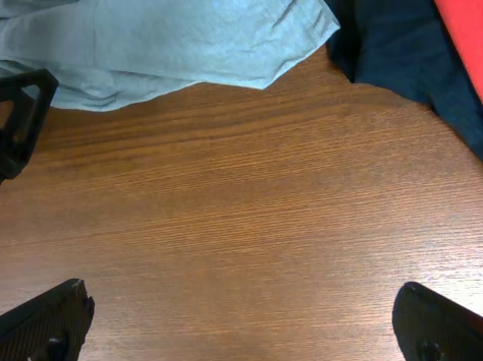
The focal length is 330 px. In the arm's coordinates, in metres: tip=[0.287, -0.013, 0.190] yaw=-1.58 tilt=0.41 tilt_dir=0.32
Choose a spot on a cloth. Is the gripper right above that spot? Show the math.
Cloth: pixel (127, 47)
Spot straight below the gripper: (273, 206)
Offset right in the picture ≈ -0.122 m
Offset up in the picture ≈ 0.136 m
Picture right, in the arm's axes = (cos(yaw), sin(yaw)) = (cos(-1.58), sin(-1.58)) = (-0.009, -1.000)
Picture up, in the arm's axes = (-sin(yaw), cos(yaw)) = (1.000, -0.009)
Move = offset right · picture right + offset up · picture up = -0.122 · (-0.009, -1.000) + 0.136 · (1.000, -0.009) = (0.137, 0.121) m
New position = tip + move = (0.287, -0.013) + (0.137, 0.121) = (0.424, 0.108) m
Distance to move = √(0.137² + 0.121²) = 0.183 m
Lined up (within 0.02 m)? 0.183 ≥ 0.02, so no
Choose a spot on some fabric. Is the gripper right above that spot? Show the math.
Fabric: pixel (392, 50)
Spot straight below the gripper: (273, 206)
Offset right in the picture ≈ 0.088 m
Offset up in the picture ≈ 0.123 m
Picture right, in the arm's axes = (cos(yaw), sin(yaw)) = (cos(-1.58), sin(-1.58)) = (-0.009, -1.000)
Picture up, in the arm's axes = (-sin(yaw), cos(yaw)) = (1.000, -0.009)
Move = offset right · picture right + offset up · picture up = 0.088 · (-0.009, -1.000) + 0.123 · (1.000, -0.009) = (0.122, -0.089) m
New position = tip + move = (0.287, -0.013) + (0.122, -0.089) = (0.409, -0.102) m
Distance to move = √(0.122² + (-0.089)²) = 0.151 m
Lined up (within 0.02 m)? 0.151 ≥ 0.02, so no
